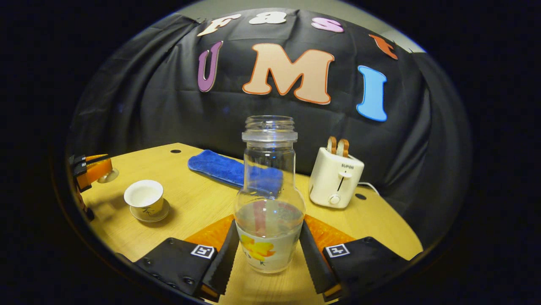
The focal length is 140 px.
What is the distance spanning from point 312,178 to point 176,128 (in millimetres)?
839

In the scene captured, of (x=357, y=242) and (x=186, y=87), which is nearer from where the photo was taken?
(x=357, y=242)

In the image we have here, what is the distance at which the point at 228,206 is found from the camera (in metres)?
0.277

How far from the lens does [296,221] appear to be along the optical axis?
9.7 cm

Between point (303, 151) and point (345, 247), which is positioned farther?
point (303, 151)

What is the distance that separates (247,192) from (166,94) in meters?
1.031

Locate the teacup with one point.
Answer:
[143,198]

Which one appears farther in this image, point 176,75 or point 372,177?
point 176,75

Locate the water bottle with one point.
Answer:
[269,199]

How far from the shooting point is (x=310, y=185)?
1.371 feet

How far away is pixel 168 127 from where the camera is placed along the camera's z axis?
2.301 ft

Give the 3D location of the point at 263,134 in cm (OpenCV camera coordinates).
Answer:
(-0.5, -1.6, 8.9)

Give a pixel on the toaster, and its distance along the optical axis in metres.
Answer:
(336, 182), 0.315 metres

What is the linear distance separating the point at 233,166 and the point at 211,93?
0.443 metres

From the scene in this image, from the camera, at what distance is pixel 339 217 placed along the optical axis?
296mm

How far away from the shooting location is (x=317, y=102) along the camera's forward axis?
47.2cm

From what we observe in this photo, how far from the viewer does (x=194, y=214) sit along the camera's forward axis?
0.724 feet

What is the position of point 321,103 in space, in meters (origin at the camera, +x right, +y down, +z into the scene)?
(0.198, -0.235, 0.469)

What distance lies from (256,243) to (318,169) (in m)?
0.325

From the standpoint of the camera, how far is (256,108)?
0.538 meters
